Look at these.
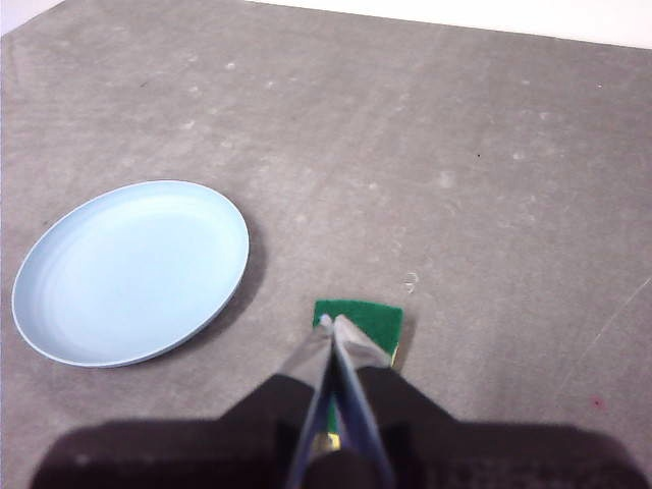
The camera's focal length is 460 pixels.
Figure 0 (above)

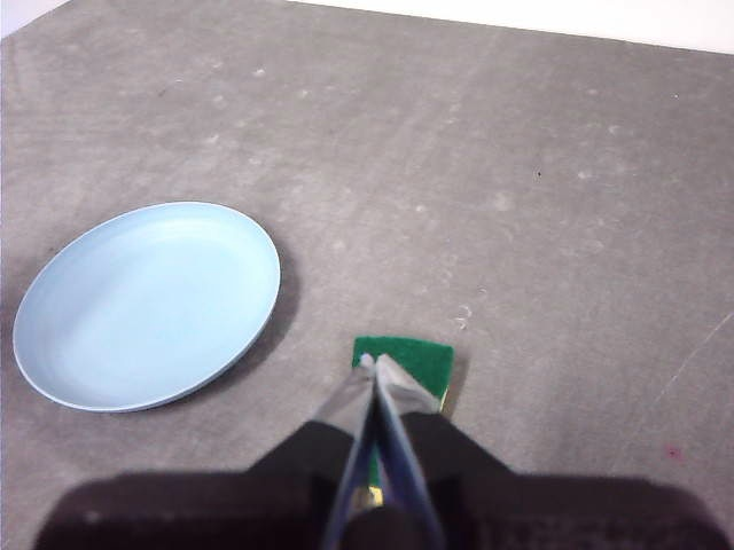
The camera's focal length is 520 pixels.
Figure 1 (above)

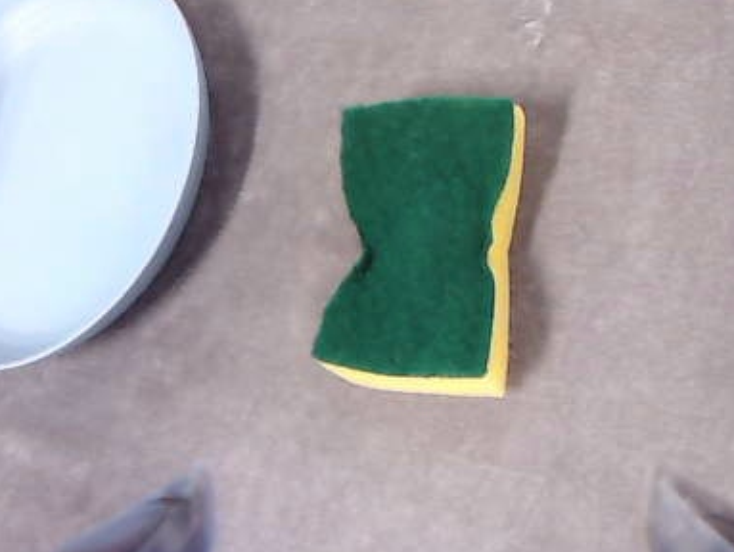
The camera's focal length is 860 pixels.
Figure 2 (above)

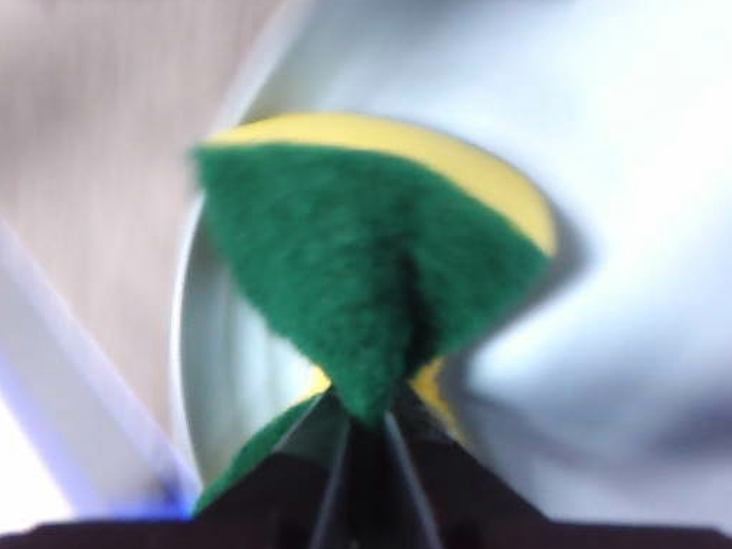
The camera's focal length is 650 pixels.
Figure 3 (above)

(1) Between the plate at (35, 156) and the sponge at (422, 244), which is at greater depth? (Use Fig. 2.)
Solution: The plate.
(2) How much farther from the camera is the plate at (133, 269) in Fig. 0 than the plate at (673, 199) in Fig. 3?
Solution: 8.4 inches.
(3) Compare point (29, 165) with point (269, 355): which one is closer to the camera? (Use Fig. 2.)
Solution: Point (269, 355).
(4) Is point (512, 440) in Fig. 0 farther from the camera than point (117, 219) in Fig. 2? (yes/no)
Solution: No.
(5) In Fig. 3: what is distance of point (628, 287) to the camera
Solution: 8.4 inches.
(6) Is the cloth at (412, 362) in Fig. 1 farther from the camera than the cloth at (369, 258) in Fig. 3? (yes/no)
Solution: Yes.
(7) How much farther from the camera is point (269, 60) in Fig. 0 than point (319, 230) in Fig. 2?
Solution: 12.0 inches.
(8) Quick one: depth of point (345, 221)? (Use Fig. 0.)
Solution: 17.8 inches.
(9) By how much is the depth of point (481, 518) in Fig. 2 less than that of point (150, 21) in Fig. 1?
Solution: 19.3 inches.
